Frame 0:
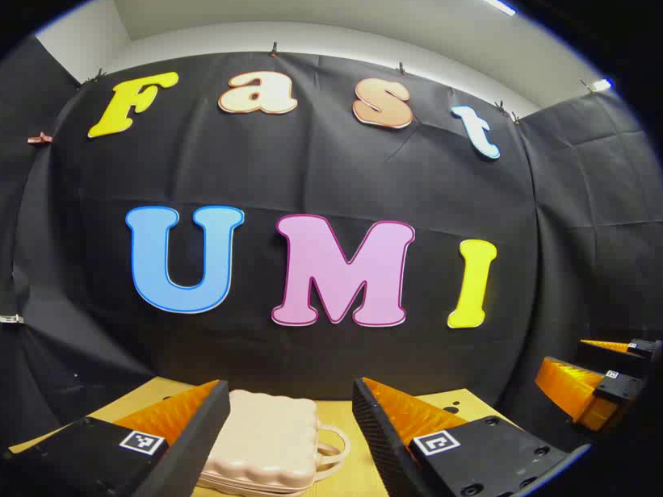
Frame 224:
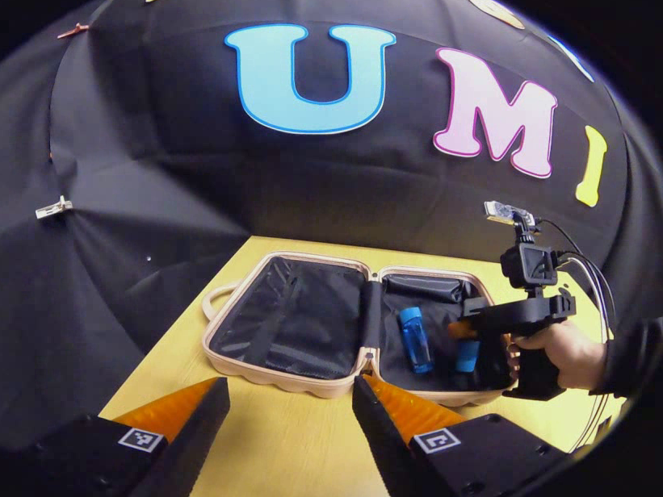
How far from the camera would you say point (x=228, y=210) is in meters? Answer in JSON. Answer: {"result_m": 0.592}
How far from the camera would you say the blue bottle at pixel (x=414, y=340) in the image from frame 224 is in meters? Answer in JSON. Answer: {"result_m": 0.387}
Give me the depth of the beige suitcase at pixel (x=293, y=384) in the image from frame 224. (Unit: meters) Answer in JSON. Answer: {"result_m": 0.304}
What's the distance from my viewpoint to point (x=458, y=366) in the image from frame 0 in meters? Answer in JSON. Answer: {"result_m": 0.707}
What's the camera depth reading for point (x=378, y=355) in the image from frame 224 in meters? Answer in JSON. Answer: {"result_m": 0.333}
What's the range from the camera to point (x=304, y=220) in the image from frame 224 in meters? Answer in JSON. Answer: {"result_m": 0.611}
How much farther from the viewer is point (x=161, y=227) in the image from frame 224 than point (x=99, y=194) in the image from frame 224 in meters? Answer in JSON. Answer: {"result_m": 0.138}
